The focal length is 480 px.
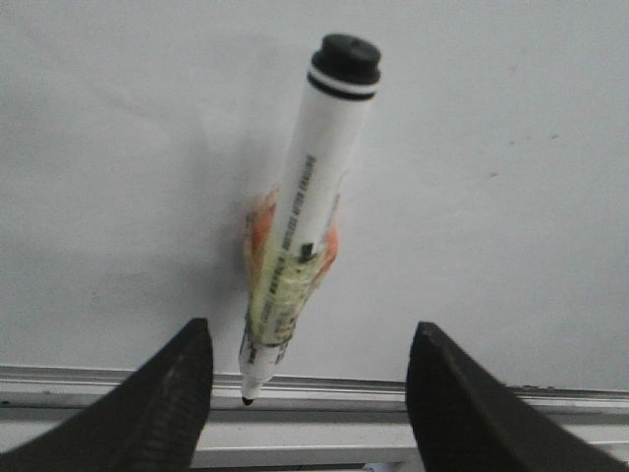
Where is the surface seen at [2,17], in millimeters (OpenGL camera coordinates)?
(-71, 45, -110)

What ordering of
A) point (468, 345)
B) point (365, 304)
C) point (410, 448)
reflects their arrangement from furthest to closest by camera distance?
point (410, 448) > point (468, 345) > point (365, 304)

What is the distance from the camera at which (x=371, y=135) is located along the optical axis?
145mm

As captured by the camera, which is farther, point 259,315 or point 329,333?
point 329,333

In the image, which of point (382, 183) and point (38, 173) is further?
point (382, 183)

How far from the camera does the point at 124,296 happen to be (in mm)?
171

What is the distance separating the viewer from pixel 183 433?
89mm

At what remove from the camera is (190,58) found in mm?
122

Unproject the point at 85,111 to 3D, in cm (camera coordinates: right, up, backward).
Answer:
(-5.9, 2.7, -12.7)

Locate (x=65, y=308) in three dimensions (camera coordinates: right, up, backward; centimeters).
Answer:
(-8.7, -3.2, -17.0)

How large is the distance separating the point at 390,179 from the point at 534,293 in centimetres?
10.2

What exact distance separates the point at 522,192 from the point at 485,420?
0.373ft

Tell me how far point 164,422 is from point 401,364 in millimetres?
175

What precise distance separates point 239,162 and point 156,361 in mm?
69

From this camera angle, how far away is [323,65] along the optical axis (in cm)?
10.8

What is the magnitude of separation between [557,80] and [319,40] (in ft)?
0.237

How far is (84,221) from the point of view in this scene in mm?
148

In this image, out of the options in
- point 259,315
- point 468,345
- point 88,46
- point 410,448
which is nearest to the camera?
point 88,46

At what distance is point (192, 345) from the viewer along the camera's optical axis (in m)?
0.096

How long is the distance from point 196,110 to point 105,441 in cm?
8.8

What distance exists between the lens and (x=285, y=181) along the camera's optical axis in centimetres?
12.6

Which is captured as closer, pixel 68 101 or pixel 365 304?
pixel 68 101

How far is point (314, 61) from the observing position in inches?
4.29
